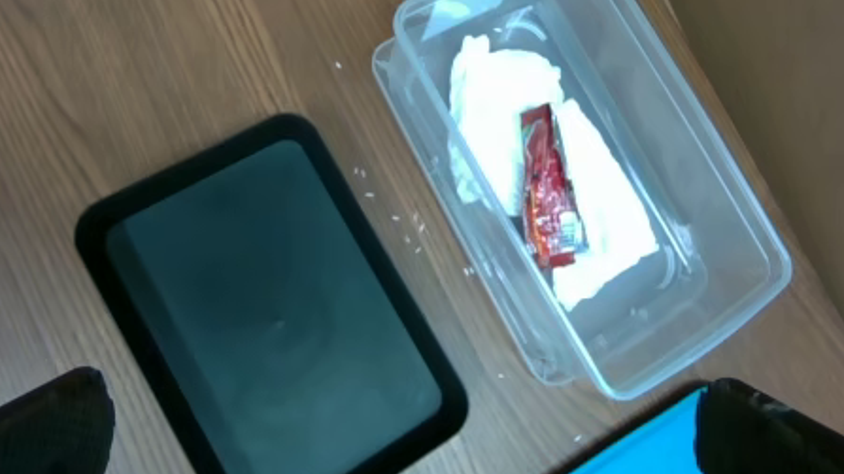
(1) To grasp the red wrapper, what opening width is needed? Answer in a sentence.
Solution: The estimated width of the red wrapper is 40 mm.
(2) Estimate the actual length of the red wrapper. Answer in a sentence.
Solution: End to end, the red wrapper spans about 128 mm.
